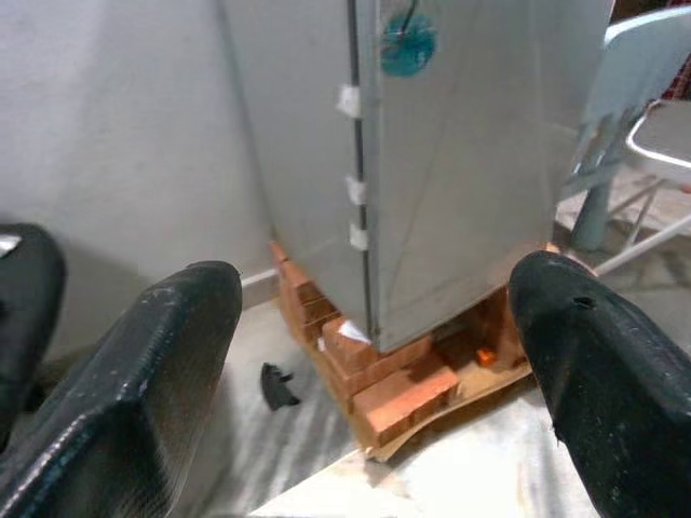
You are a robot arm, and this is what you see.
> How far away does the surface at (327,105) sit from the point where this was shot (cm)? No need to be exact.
56 cm, roughly.
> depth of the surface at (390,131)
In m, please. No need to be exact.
0.53 m from the camera.
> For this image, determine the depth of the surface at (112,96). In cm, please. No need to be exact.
It's about 80 cm away.
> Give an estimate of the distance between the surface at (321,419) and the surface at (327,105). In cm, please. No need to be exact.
The distance is about 65 cm.
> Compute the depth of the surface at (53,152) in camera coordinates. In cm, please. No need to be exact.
About 80 cm.
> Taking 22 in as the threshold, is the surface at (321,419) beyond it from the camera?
Yes
